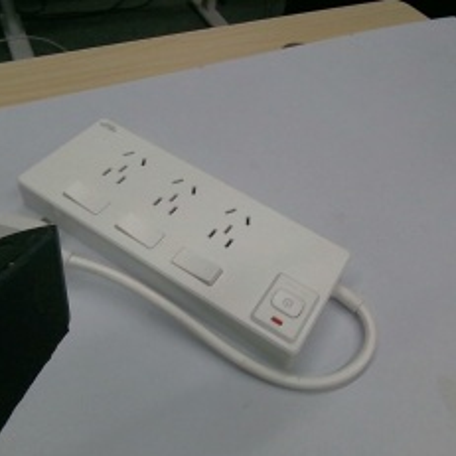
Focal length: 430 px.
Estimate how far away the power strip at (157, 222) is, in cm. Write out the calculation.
Physical size ~ 21.1 cm
Edges: (43, 159), (318, 311)
Apparent size = sqrt((318 - 43)**2 + (311 - 159)**2) = 314 px
Distance from the camera = focal length * physical size / apparent size = 430 * 21.1 / 314 = 28.9 cm
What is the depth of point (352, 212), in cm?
33.8
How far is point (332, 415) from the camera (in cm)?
24.1
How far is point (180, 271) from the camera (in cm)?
25.6
